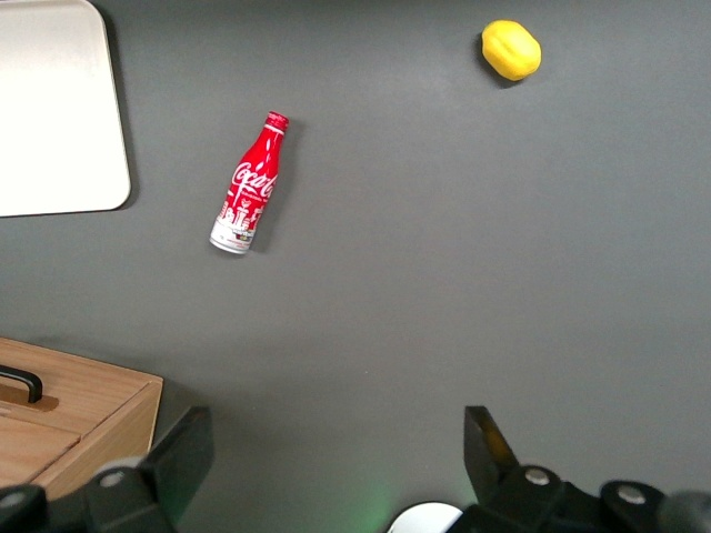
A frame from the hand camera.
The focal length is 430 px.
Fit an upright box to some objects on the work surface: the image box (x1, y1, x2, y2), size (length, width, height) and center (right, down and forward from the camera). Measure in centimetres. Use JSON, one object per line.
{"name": "yellow lemon", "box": [482, 20, 542, 81], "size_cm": [8.0, 5.2, 4.9], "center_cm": [19.1, -27.1, 53.9]}

